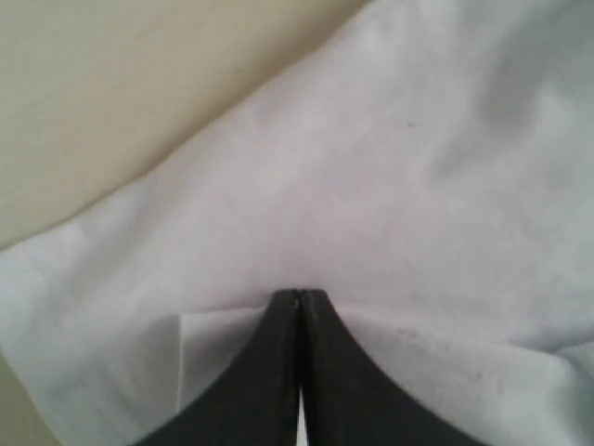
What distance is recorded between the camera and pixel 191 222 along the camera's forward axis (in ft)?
0.417

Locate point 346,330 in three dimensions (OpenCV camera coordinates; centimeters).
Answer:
(1.0, 2.6, 9.4)

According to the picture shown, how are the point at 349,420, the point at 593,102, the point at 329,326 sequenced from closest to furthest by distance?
the point at 349,420, the point at 329,326, the point at 593,102

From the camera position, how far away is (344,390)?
0.072 metres

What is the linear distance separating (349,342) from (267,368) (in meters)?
0.018

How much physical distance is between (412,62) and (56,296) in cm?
11.9

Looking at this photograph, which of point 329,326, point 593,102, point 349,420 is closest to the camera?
point 349,420

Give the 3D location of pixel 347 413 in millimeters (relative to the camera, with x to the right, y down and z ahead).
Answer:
(7, 30, 66)

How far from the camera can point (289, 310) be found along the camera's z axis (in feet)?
0.334

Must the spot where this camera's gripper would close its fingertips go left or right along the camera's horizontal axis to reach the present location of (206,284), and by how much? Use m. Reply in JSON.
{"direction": "left", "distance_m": 0.027}

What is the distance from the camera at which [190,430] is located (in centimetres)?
6.1

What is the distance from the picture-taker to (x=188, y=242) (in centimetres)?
12.7

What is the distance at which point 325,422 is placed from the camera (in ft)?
0.216

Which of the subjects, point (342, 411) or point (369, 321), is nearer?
point (342, 411)

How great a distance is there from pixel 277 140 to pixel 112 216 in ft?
0.168

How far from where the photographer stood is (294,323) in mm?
97

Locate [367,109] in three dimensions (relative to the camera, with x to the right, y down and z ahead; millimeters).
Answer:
(20, -26, 128)

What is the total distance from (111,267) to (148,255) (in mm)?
11

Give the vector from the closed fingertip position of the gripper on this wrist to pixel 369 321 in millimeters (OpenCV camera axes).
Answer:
(20, 2, 11)

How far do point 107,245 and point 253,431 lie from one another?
0.085 metres

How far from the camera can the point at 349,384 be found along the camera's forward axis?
0.244 ft

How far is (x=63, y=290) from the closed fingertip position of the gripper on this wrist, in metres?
0.067

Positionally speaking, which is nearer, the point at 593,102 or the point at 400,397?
the point at 400,397

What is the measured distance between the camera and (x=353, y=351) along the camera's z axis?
0.279 feet

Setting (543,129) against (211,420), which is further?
(543,129)
